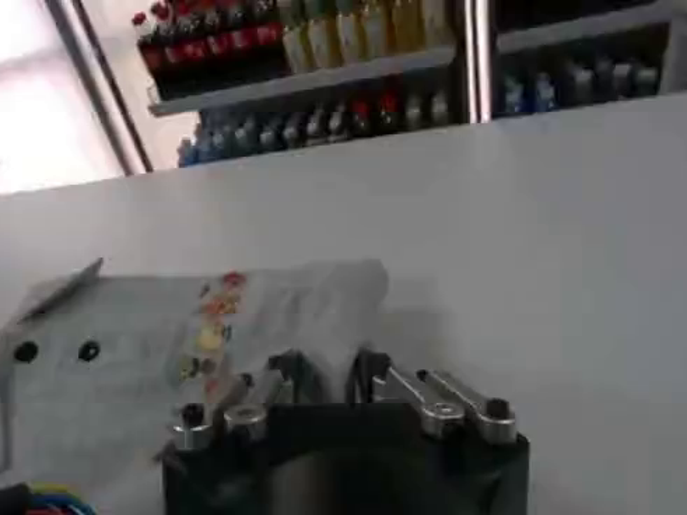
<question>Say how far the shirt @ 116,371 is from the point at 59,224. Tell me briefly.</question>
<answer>Close to 35 cm.</answer>
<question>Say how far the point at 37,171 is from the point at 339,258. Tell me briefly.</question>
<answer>Close to 265 cm.</answer>
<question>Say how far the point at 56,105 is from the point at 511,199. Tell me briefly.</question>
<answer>Close to 243 cm.</answer>
